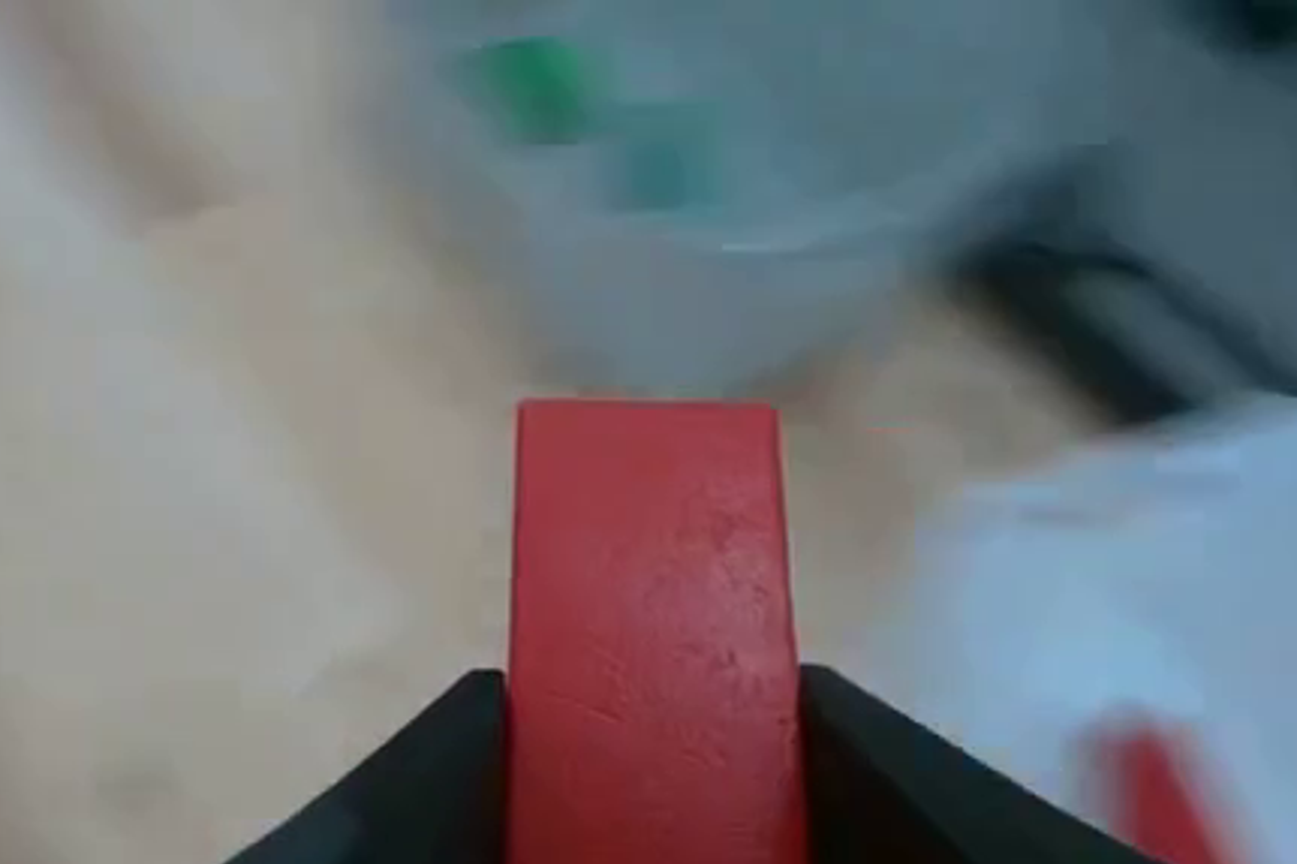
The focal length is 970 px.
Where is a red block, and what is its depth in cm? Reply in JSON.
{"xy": [654, 844], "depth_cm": 9.1}
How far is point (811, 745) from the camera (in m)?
0.090
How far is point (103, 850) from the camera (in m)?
0.213
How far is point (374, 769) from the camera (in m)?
0.079
